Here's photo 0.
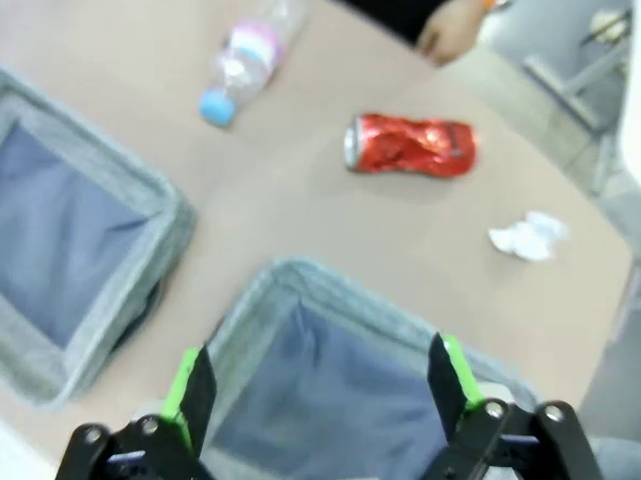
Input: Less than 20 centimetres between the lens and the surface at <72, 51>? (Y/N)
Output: N.
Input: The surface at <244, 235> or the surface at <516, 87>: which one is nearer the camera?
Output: The surface at <244, 235>.
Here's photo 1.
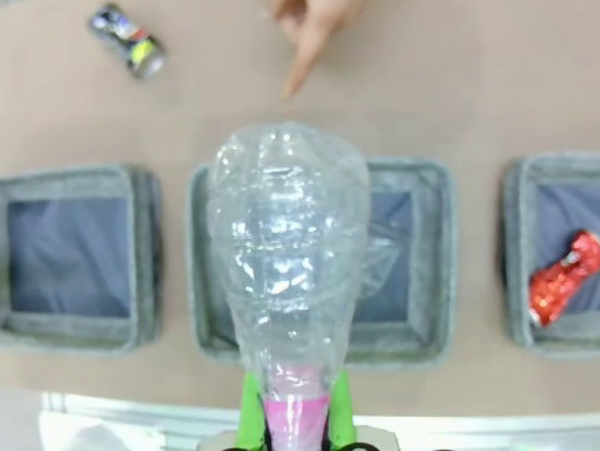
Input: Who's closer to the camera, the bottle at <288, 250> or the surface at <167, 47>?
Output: The bottle at <288, 250>.
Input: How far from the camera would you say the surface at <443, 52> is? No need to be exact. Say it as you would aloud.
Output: Fifty-eight centimetres.
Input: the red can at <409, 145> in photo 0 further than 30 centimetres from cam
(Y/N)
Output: Y.
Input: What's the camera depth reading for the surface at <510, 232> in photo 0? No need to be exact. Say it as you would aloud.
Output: Forty centimetres.
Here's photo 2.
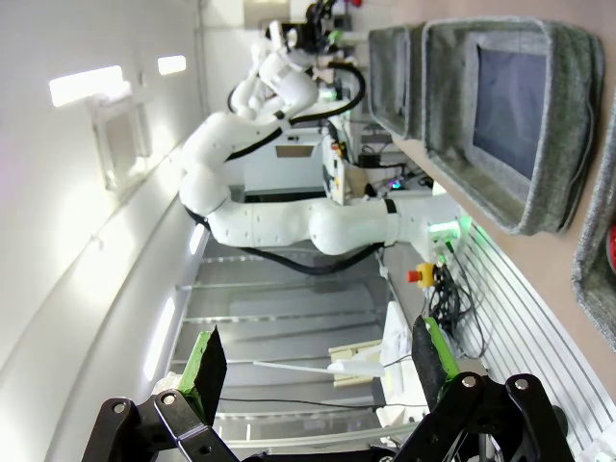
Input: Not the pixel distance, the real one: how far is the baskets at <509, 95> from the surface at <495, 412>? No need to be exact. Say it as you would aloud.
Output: Forty-four centimetres.
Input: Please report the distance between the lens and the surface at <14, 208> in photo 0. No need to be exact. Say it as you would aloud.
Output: Thirty-two centimetres.
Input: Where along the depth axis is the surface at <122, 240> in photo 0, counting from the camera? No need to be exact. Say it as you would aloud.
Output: Thirty-three centimetres.
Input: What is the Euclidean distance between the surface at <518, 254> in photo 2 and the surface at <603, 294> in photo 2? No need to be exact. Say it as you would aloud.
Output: Twenty-two centimetres.
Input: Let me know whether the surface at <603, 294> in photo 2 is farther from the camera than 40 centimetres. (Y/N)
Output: N.
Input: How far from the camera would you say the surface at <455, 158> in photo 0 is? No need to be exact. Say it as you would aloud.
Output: Thirty-six centimetres.
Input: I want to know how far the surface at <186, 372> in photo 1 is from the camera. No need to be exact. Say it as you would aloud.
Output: Sixty-two centimetres.
